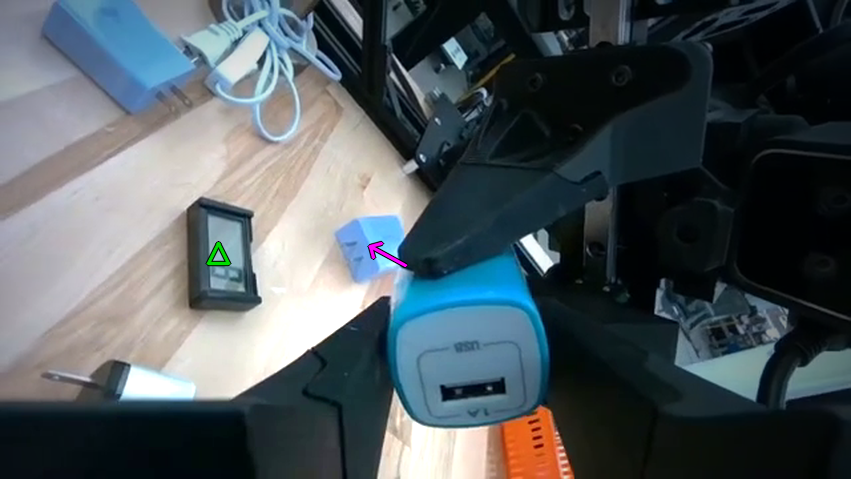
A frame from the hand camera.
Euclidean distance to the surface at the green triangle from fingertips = 18.5 centimeters
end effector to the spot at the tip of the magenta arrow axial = 21.3 centimeters
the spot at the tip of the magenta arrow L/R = left
